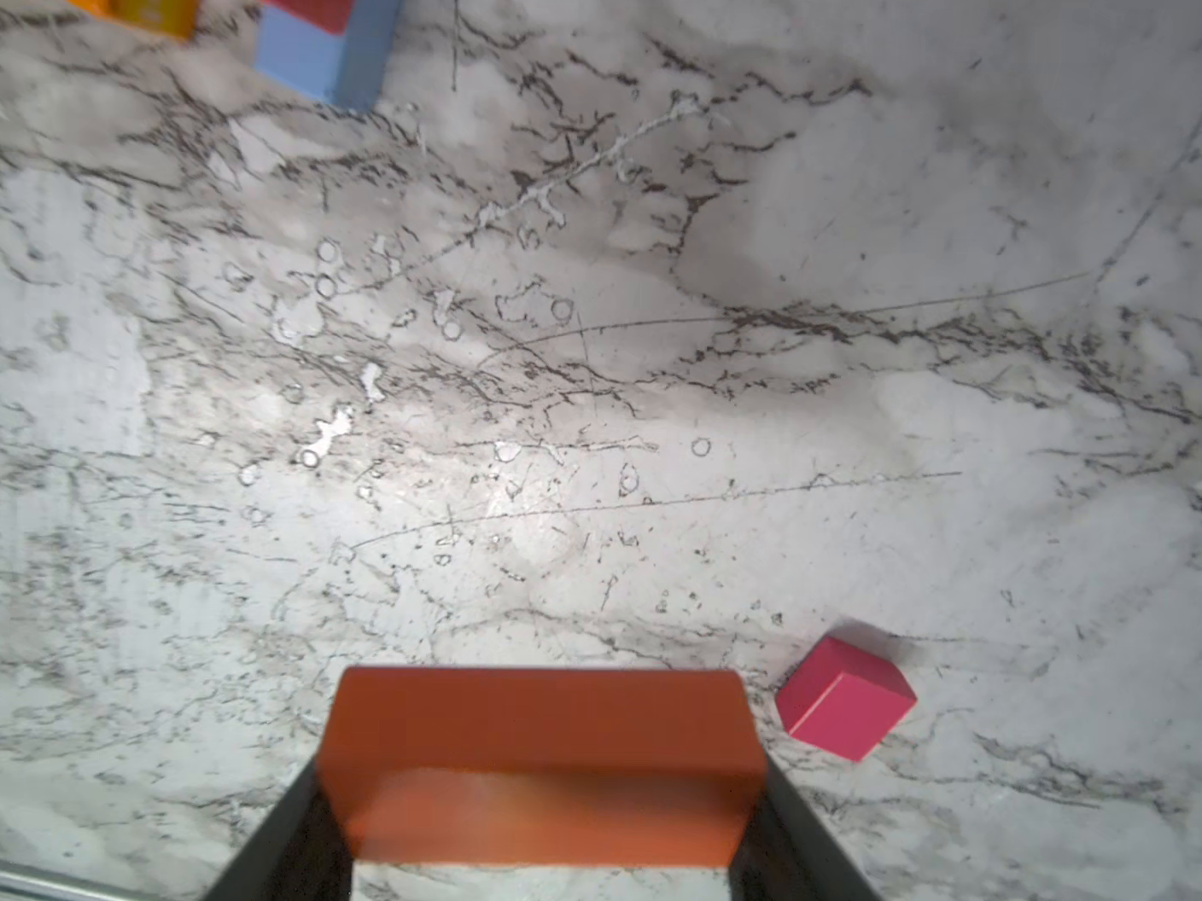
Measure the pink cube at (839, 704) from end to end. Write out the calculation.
Physical span ≈ 3.6 cm
Edge pixels: (807, 744), (880, 656)
Apparent span = sqrt((880 - 807)^2 + (744 - 656)^2) = 114 px
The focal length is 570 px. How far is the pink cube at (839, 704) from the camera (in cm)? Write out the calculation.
Distance = focal length * physical span / apparent span = 570 * 3.6 / 114 = 18.0 cm
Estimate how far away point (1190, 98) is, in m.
0.126
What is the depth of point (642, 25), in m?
0.122
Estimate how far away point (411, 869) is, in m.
0.243
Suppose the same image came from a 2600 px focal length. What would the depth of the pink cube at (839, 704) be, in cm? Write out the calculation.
Distance = focal length * physical span / apparent span = 2600 * 3.6 / 114 = 82.1 cm
